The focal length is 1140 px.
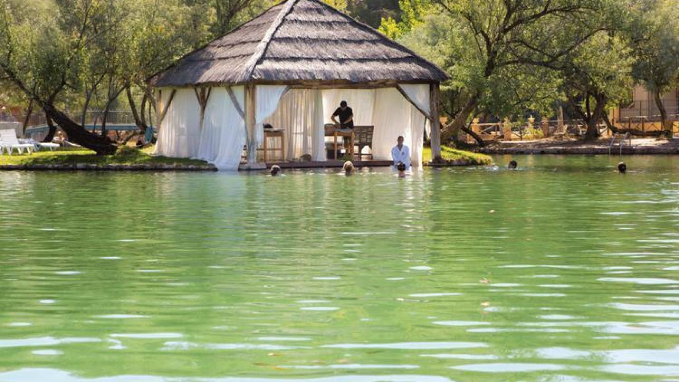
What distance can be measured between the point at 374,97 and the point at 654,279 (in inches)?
1046

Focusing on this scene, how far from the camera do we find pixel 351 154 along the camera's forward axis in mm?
33688

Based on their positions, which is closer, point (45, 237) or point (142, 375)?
point (142, 375)

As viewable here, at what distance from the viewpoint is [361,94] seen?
36.4 metres

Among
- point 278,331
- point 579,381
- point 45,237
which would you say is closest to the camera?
point 579,381

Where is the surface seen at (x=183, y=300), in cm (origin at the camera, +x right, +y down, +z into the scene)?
(-125, 87, 914)

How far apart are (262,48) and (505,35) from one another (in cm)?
850

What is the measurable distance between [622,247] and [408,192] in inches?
378

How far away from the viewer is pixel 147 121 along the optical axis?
232ft

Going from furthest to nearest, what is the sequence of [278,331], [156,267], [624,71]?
[624,71] → [156,267] → [278,331]

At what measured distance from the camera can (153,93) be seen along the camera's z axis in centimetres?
5169

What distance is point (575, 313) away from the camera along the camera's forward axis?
8.42 m

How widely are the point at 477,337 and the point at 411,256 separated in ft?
14.5

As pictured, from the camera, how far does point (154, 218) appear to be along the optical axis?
55.2 ft

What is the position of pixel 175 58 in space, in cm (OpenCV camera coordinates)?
(-558, -450, 3891)

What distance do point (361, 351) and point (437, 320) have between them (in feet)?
3.89

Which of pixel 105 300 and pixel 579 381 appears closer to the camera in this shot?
pixel 579 381

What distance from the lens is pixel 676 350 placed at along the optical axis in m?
7.08

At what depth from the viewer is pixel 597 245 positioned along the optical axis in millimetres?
12922

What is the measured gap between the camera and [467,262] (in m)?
11.5

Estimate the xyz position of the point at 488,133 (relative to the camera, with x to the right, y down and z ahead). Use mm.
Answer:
(7604, -2954, 58406)

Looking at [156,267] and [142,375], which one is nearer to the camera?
[142,375]

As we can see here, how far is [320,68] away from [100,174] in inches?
264
